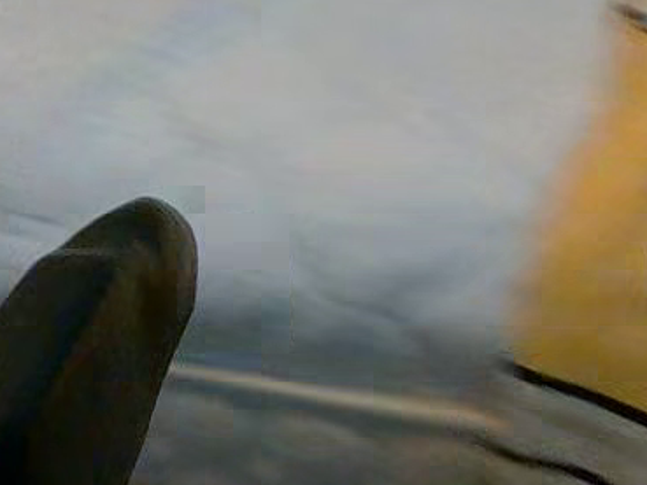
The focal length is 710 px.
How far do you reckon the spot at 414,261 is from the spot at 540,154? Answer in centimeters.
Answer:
A straight line from the spot at 414,261 to the spot at 540,154 would be 8.7 centimetres long.
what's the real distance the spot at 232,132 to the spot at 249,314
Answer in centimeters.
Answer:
Measured in 3D, the distance from the spot at 232,132 to the spot at 249,314 is 10.6 centimetres.
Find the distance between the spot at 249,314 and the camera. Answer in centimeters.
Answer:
In camera coordinates, the spot at 249,314 has a depth of 35.3 centimetres.
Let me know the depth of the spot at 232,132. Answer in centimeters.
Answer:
The range from the camera to the spot at 232,132 is 39.5 centimetres.
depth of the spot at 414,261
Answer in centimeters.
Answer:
Looking through the camera, the spot at 414,261 is about 33.6 centimetres away.
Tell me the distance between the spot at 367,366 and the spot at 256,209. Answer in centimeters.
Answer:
The spot at 367,366 and the spot at 256,209 sit about 9.5 centimetres from each other.
